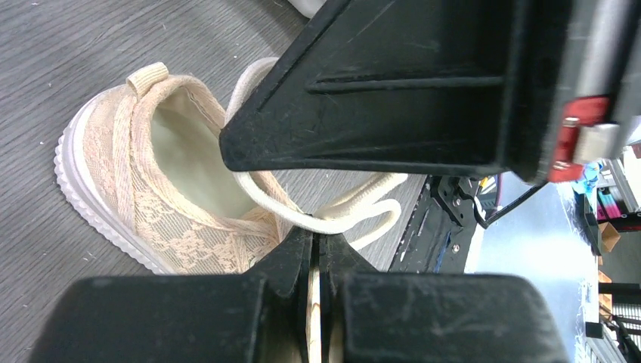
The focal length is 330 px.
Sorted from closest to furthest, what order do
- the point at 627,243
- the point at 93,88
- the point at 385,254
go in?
the point at 93,88, the point at 385,254, the point at 627,243

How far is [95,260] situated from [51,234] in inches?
0.93

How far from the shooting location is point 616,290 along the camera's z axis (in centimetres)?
262.8

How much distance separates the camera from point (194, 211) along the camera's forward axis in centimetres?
13.7

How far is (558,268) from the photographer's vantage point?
23.29 inches

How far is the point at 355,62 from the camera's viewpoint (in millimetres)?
85

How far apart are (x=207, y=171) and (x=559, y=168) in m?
0.13

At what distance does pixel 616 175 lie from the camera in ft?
3.53

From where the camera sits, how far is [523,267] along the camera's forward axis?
0.50m

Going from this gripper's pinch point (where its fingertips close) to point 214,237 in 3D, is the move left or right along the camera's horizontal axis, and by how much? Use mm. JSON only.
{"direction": "left", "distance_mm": 44}

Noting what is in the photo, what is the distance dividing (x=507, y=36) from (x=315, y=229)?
77 mm

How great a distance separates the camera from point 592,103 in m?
0.07

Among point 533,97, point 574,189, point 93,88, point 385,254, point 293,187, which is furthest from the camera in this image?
point 574,189

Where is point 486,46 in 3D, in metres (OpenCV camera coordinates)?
(0.040, -0.033, 0.079)

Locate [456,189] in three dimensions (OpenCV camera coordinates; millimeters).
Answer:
(168, 7, 400)

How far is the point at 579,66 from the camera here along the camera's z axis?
0.06 m

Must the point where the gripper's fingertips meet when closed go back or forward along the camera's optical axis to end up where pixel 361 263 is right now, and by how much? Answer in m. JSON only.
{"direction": "back", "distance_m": 0.058}

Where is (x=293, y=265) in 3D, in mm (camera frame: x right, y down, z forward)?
(-7, 22, 88)

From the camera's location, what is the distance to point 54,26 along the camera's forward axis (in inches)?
7.02

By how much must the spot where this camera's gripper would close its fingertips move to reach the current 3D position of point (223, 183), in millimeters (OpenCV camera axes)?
(-44, -18, 9)

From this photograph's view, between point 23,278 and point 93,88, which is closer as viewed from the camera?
point 23,278

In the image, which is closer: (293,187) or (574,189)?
(293,187)

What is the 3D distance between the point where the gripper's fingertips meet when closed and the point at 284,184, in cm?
10.8

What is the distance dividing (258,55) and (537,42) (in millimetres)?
228

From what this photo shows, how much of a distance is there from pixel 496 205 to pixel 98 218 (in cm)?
48.3

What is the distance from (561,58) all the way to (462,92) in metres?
0.02
